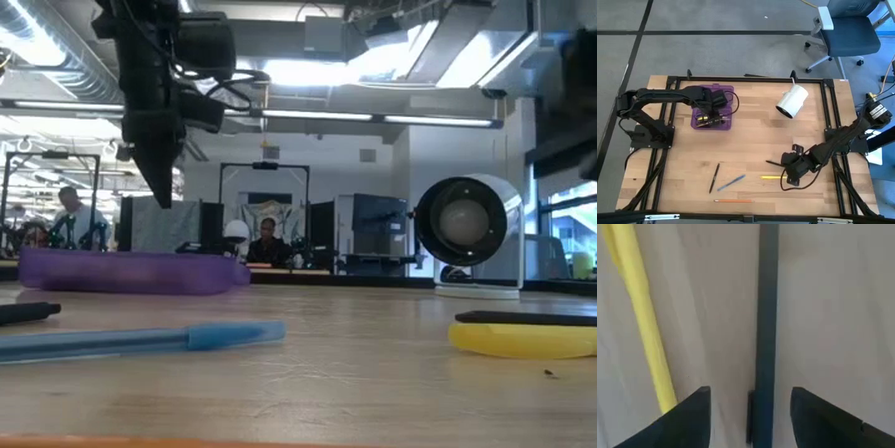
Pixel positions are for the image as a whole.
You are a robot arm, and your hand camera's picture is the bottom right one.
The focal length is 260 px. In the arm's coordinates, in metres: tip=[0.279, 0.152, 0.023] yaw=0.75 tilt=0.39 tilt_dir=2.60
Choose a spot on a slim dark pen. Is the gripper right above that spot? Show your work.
Slim dark pen: at (766, 330)
Where the gripper would land: (753, 389)
Gap right in the picture ≈ 0.007 m
Gap up in the picture ≈ 0.032 m
Picture right, in the arm's axes = (cos(yaw), sin(yaw)) = (cos(0.75), sin(0.75)) = (0.732, 0.682)
Picture up, in the arm's axes = (-sin(yaw), cos(yaw)) = (-0.682, 0.732)
Move = gap right * picture right + gap up * picture up = 0.007 * (0.732, 0.682) + 0.032 * (-0.682, 0.732) = (-0.017, 0.028) m
Target = tip + move = (0.279, 0.152) + (-0.017, 0.028) = (0.262, 0.180) m
Length of the move = sqrt((-0.017)^2 + 0.028^2) = 0.033 m
Lined up (within 0.02 m)? 0.033 >= 0.02, so no
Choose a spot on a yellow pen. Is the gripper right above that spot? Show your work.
Yellow pen: at (640, 306)
Where the gripper would land: (753, 389)
Gap right in the picture ≈ -0.060 m
Gap up in the picture ≈ 0.045 m
Picture right, in the arm's axes = (cos(yaw), sin(yaw)) = (cos(0.75), sin(0.75)) = (0.732, 0.682)
Picture up, in the arm's axes = (-sin(yaw), cos(yaw)) = (-0.682, 0.732)
Move = gap right * picture right + gap up * picture up = -0.060 * (0.732, 0.682) + 0.045 * (-0.682, 0.732) = (-0.075, -0.008) m
Target = tip + move = (0.279, 0.152) + (-0.075, -0.008) = (0.204, 0.144) m
Length of the move = sqrt((-0.075)^2 + (-0.008)^2) = 0.075 m
Lined up (within 0.02 m)? 0.075 >= 0.02, so no
